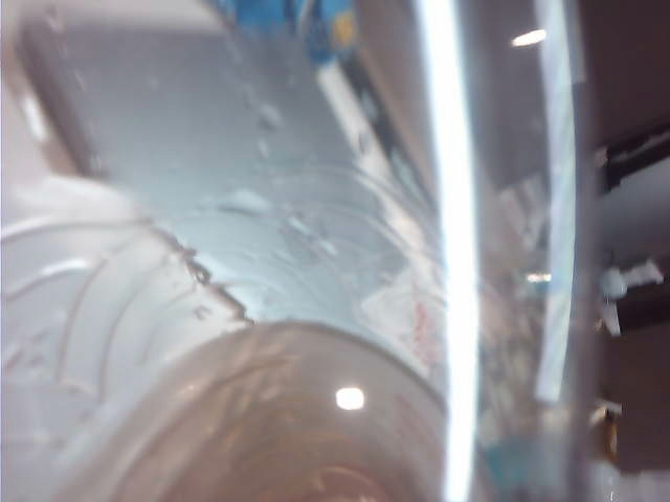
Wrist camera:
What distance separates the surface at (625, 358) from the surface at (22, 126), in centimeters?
57.2
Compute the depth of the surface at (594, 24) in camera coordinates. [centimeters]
44.9
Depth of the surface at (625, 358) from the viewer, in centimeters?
51.8
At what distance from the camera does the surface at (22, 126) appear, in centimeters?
23.2
